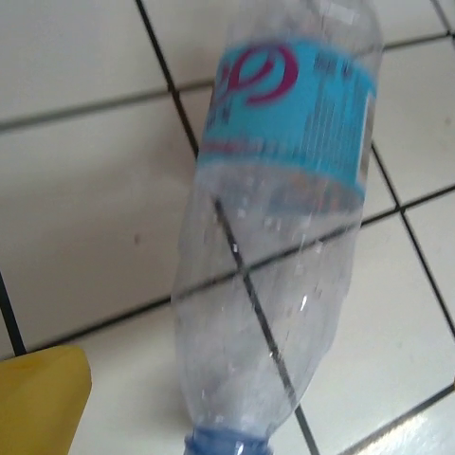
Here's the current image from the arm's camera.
(1) If a box is put right beside the bottle at x=281, y=182 on its right-hand side in the picture, is it horizontally closer to the blue cap at x=207, y=441 than the bottle at x=281, y=182 is?
Solution: No.
(2) Printed on a clear overhead transparency and flipped over, which side of the bottle at x=281, y=182 would the blue cap at x=207, y=441 show up on, right or left?
Solution: Right.
